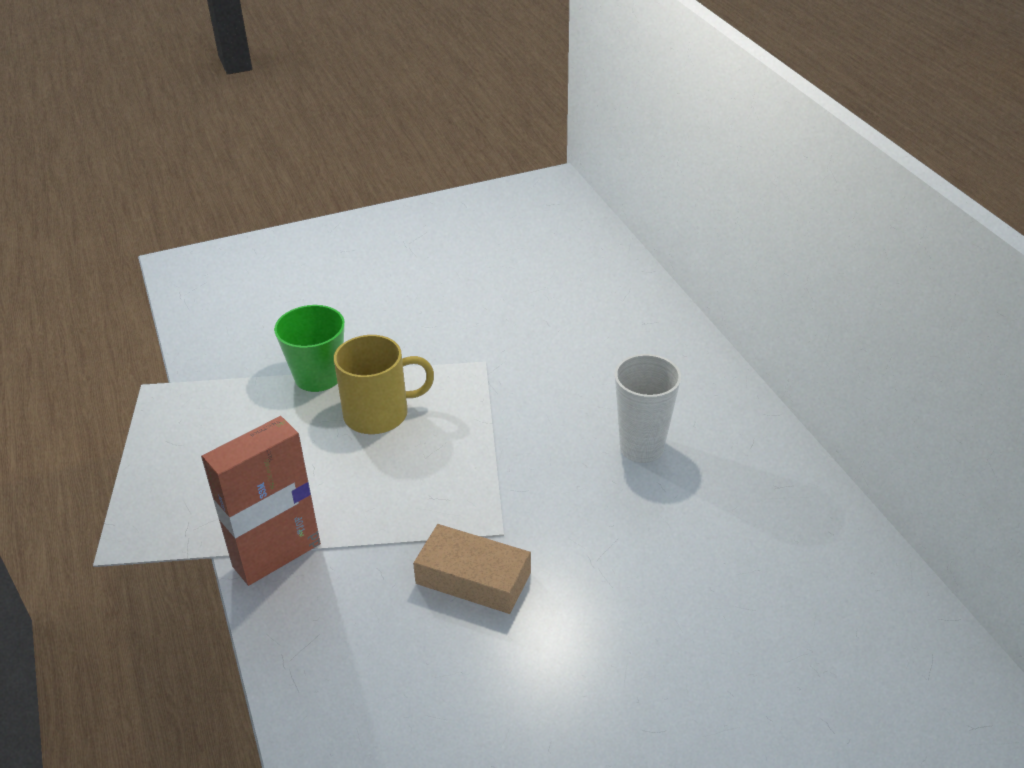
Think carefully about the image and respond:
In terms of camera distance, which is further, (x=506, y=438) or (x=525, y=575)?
(x=506, y=438)

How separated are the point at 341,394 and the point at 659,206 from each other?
54.7 centimetres

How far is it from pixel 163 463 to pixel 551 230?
2.261ft

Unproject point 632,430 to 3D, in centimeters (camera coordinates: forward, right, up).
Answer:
(125.5, 13.8, -5.3)

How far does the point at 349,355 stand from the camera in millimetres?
1336

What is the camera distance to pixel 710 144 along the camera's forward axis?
1373 mm

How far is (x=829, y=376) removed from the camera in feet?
4.11

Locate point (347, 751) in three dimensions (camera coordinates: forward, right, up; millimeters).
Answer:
(1011, -152, -339)

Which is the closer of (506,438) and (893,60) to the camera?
(506,438)

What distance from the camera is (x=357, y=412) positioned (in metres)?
1.31

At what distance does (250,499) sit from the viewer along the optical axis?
1093mm

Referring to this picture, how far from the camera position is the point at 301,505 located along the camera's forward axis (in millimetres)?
1147

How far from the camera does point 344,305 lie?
153.9cm

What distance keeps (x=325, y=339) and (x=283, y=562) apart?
1.144 feet

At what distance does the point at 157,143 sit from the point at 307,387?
232.0cm

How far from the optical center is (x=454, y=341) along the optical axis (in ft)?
4.83

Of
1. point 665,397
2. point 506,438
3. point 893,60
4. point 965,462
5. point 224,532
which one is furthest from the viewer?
point 893,60
